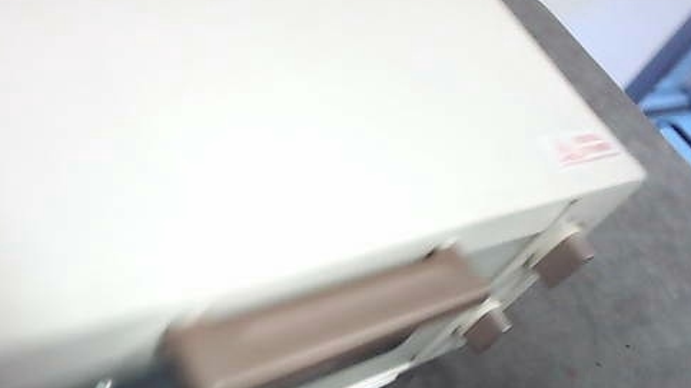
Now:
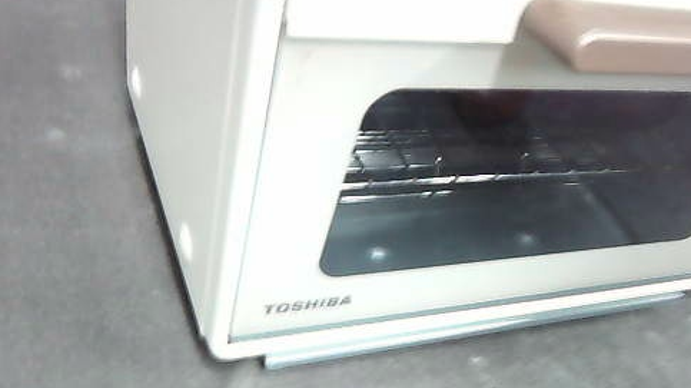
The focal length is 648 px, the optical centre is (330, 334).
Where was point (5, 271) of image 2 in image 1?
out of view
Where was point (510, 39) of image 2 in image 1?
[155, 350]
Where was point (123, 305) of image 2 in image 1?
out of view
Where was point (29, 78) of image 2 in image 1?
out of view
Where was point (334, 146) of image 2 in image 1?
out of view
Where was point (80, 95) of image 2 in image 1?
out of view
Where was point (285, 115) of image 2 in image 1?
out of view
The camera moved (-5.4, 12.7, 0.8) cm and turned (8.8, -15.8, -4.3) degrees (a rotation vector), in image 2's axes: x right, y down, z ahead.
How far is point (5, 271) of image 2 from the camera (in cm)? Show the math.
Same point in image 1: out of view, so can't triangulate
Depth by eye ≈ 32.5 cm
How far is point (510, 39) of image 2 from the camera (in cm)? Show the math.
Same point in image 1: (155, 350)
Lens distortion: small
Corrected for the turn = (155, 350) rotated by (-8.8, 15.8, 4.3) degrees = (332, 443)
Shift in y = 443 - 39 = 404 px
Pixels from centre = 443 - 334 = 109 px
Depth = (focal length * move down - pixels from centre * move ahead) / shift = (648 * 12.7 - 109 * 0.8) / 404 = (8229.6 - 87.2) / 404 = 8142.4 / 404 = 20.2 cm
